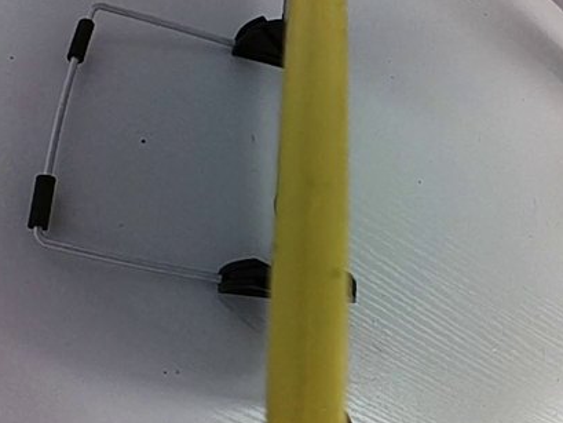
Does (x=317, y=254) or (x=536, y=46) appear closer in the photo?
(x=317, y=254)

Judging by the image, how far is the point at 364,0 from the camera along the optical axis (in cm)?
37.2

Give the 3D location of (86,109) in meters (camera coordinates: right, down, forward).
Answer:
(-0.115, -0.058, 0.254)

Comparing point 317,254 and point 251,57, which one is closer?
point 317,254

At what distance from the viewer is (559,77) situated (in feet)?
1.489

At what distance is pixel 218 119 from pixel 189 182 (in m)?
0.047

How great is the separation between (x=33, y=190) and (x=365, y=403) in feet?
0.715

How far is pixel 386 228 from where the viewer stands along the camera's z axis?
0.977 ft

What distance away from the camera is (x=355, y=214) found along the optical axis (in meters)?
0.293

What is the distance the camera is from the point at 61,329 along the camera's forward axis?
0.211 meters

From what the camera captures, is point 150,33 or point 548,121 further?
point 548,121

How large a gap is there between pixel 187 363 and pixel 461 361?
6.93 inches

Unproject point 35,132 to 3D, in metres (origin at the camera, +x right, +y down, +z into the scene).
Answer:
(-0.140, -0.043, 0.239)

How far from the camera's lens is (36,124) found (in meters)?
0.241

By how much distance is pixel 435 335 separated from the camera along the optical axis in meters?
0.283

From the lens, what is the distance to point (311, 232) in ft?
0.184

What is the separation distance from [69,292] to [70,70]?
132mm

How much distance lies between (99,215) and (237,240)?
7.7cm

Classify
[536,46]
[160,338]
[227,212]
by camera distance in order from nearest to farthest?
[160,338] < [227,212] < [536,46]

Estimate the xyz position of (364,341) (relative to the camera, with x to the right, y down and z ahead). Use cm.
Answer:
(4.8, 7.6, 26.5)

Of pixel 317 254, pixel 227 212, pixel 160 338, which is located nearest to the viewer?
pixel 317 254

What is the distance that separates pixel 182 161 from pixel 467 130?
23.2 centimetres

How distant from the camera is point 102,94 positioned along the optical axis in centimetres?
26.1
